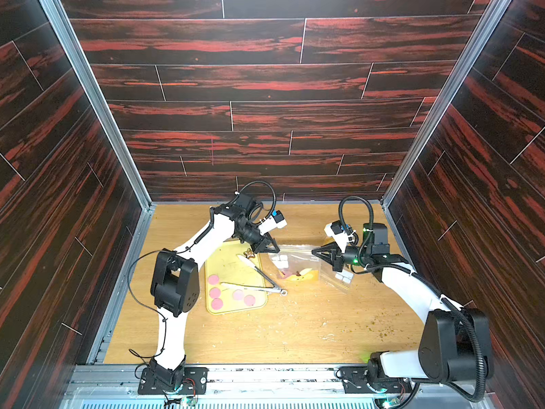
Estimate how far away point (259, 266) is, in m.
0.990
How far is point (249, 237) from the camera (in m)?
0.772
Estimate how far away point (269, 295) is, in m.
0.914
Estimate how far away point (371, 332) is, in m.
0.847
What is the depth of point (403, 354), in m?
0.573
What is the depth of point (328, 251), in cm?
76.9
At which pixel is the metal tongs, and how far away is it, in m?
(273, 288), 0.912 m
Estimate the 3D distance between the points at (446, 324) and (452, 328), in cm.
1.1
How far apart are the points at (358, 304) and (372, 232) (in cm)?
35.1
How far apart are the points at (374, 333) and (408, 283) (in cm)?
38.8
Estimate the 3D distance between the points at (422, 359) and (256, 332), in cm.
49.6
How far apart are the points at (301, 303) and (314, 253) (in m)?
0.210
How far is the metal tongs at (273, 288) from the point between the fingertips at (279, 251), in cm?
15.5
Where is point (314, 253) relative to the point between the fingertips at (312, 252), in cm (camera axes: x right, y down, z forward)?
0.3, 0.3, -0.5
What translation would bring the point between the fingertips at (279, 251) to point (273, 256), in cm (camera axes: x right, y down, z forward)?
-2.2, 1.7, 0.3
